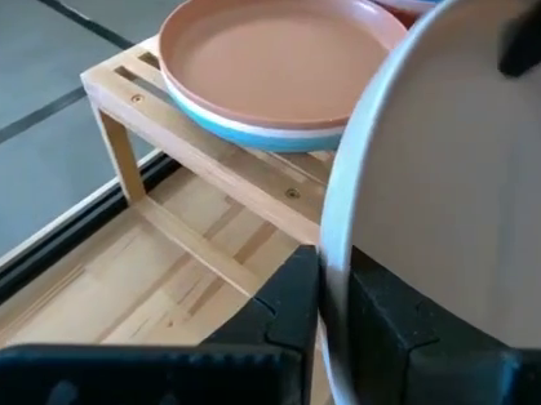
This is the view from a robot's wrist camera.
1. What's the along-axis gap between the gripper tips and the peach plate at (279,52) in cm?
About 24 cm
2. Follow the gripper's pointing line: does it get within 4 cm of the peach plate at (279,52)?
No
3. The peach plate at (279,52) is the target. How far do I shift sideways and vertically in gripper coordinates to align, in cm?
2 cm left / 5 cm up
